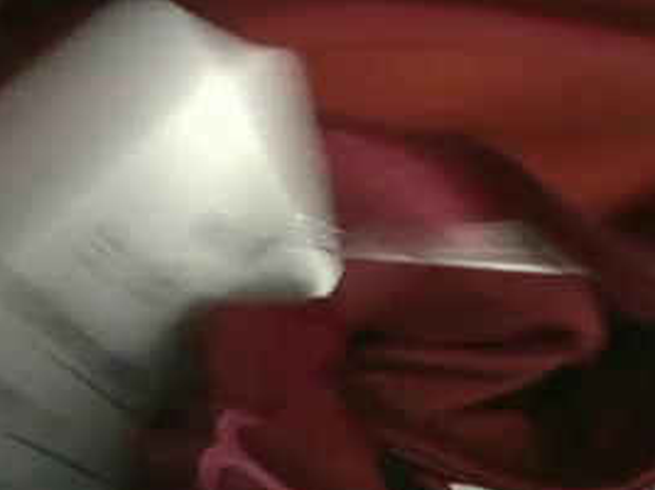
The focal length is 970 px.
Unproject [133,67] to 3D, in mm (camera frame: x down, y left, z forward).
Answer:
(-19, 21, 104)

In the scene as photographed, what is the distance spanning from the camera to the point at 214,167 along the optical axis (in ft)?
0.35

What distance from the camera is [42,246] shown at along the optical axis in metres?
0.10

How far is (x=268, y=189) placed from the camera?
11.1 centimetres

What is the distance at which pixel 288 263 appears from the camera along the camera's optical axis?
0.379ft

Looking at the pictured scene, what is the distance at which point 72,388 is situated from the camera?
0.354 ft

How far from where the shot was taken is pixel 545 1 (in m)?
0.18

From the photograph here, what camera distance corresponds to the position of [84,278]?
10.5cm

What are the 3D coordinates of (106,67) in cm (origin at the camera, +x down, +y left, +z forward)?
(-1.9, 2.4, 10.5)

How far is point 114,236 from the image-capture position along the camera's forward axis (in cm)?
10.4

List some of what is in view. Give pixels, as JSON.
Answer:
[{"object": "bra", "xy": [506, 356]}]
